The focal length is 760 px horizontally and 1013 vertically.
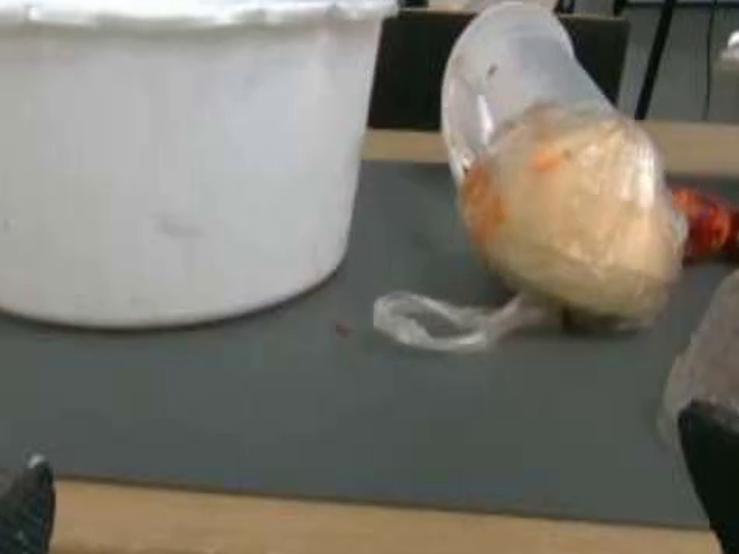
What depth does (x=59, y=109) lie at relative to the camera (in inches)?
9.52

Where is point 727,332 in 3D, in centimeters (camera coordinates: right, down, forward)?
(11.8, 1.5, 26.3)

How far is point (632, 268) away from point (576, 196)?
2.8 centimetres

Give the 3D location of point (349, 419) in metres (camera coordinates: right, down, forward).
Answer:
(-0.006, 0.033, 0.232)

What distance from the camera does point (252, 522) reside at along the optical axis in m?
0.185

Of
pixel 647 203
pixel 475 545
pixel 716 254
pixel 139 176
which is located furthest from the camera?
pixel 716 254

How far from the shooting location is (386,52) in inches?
26.37

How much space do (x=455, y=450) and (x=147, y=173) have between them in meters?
0.123

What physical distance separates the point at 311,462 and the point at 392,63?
1.628 feet

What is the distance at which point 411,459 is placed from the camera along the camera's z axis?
0.704 feet

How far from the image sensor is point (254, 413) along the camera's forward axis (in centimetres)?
23.2

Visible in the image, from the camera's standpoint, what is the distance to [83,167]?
24.9cm

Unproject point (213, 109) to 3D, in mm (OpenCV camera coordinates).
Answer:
(-52, -41, 255)

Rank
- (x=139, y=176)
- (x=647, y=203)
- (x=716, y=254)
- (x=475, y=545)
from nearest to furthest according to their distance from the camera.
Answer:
(x=475, y=545), (x=139, y=176), (x=647, y=203), (x=716, y=254)

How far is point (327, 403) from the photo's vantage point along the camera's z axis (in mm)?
239

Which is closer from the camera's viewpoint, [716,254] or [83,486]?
[83,486]

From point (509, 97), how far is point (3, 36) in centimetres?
27.9

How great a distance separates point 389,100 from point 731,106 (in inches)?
97.97

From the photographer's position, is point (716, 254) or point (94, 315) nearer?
point (94, 315)

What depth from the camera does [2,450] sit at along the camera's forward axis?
7.93 inches

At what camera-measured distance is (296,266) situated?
30.3 cm

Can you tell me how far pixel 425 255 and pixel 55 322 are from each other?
0.179 metres

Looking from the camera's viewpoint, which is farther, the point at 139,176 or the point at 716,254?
the point at 716,254
